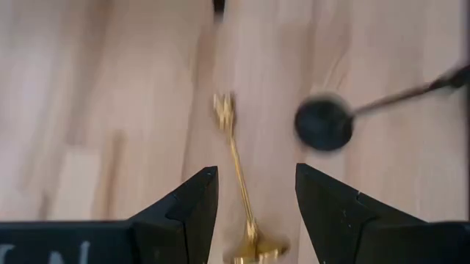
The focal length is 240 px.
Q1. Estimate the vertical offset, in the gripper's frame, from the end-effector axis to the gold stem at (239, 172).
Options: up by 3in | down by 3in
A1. down by 3in

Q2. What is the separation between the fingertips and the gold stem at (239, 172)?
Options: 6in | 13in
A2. 6in

